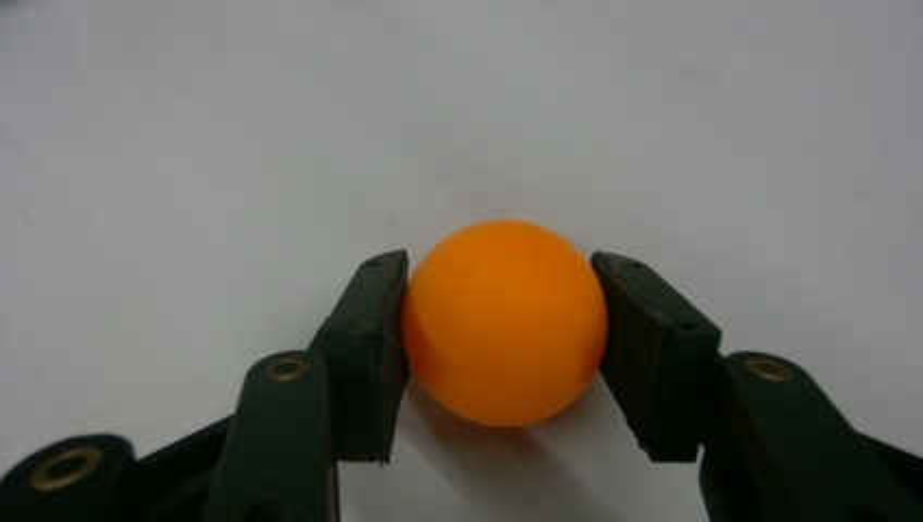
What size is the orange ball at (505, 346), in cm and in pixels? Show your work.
Actual span ≈ 3.4 cm
Edges: (505, 220), (505, 425)
Span in the image = 425 − 220 = 205 px
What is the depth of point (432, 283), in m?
0.07
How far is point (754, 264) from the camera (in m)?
0.12
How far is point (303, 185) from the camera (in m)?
0.12
